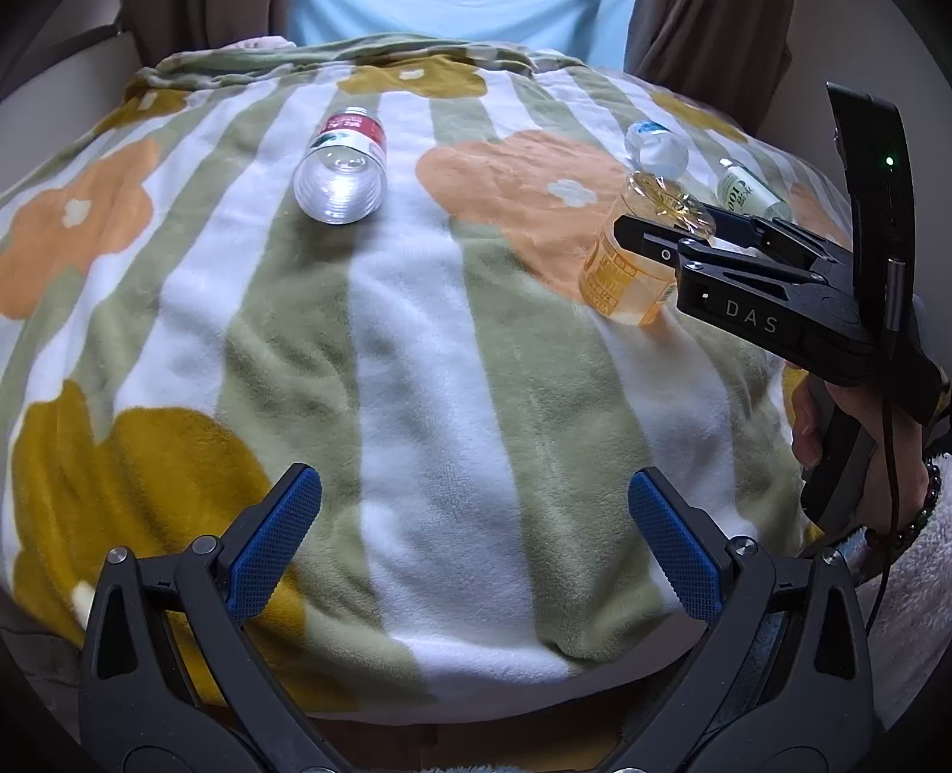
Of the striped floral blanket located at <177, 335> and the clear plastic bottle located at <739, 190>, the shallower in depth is the striped floral blanket.
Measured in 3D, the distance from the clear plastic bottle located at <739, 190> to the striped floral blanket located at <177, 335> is 51.9 cm.
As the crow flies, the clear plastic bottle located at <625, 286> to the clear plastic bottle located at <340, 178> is 19.0 cm.
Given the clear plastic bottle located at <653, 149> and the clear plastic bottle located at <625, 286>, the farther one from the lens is the clear plastic bottle located at <653, 149>.
